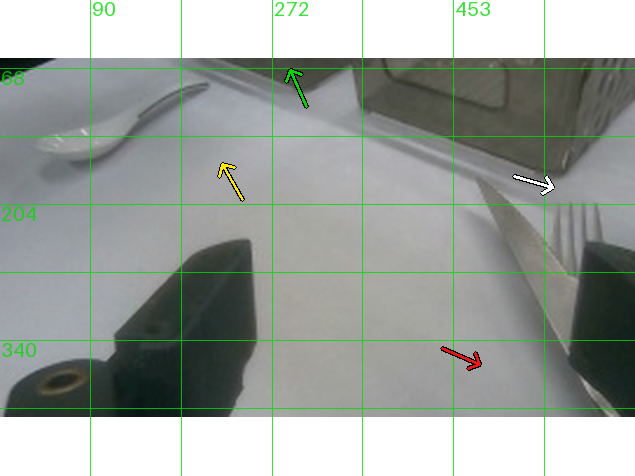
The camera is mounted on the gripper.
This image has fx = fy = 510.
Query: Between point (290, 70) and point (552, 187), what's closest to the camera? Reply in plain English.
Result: Point (552, 187).
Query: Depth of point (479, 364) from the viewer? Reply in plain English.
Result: Depth: 19.5 cm.
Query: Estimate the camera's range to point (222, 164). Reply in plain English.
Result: It's roughly 33.2 cm from the lens.
